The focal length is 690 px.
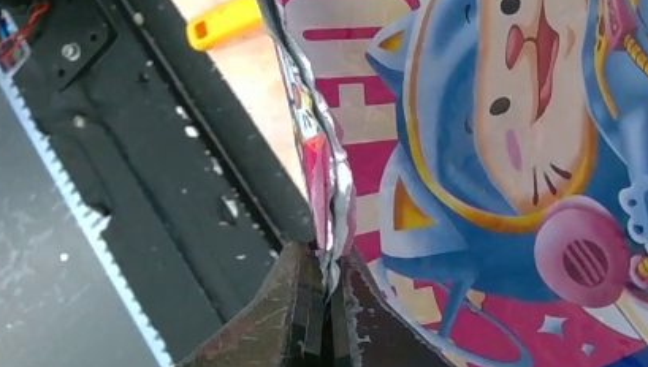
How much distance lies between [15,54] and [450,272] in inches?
19.60

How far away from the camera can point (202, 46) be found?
0.462m

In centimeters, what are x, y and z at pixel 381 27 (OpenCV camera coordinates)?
(1.4, -3.7, 16.3)

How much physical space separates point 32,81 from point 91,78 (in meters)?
0.061

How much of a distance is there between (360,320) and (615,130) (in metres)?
0.139

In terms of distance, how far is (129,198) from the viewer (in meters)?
0.511

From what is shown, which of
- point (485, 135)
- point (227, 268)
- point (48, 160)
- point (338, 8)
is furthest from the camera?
point (48, 160)

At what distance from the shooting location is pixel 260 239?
47.0 cm

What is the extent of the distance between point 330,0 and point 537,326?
9.7 cm

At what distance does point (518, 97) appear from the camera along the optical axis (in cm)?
18.5

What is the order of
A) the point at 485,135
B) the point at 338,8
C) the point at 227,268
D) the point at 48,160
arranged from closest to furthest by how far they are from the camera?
the point at 338,8 < the point at 485,135 < the point at 227,268 < the point at 48,160

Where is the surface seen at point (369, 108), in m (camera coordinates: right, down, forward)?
(0.011, -0.018, 0.162)

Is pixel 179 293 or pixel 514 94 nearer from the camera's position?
pixel 514 94

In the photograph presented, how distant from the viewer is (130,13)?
0.517 m

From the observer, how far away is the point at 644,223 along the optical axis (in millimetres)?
202

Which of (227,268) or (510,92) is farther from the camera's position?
(227,268)

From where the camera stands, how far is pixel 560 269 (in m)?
0.184

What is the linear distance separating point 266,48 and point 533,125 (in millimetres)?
303

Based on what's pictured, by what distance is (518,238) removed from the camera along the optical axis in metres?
0.181

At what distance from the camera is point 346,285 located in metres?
0.113

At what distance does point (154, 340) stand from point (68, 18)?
25.3 centimetres

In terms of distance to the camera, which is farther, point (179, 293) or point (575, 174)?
point (179, 293)

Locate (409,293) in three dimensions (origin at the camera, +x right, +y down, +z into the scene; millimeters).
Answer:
(20, 26, 162)
